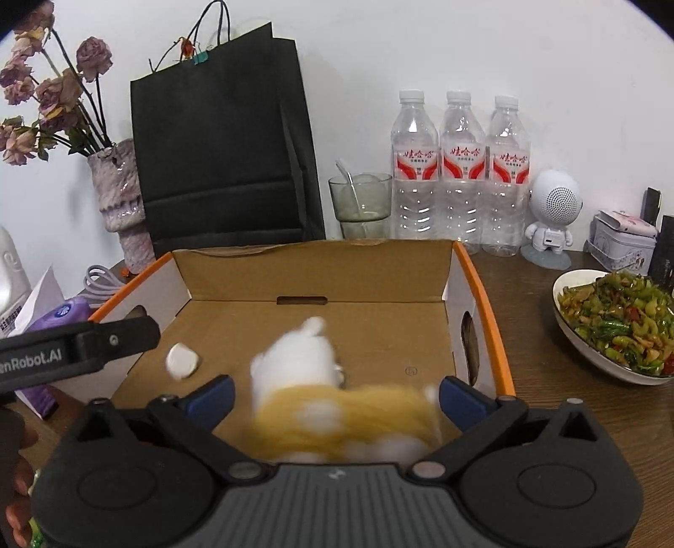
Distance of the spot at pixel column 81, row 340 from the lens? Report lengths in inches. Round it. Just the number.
4
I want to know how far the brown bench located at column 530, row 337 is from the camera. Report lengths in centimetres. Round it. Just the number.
26
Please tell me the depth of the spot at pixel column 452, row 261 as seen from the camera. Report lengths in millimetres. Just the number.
289
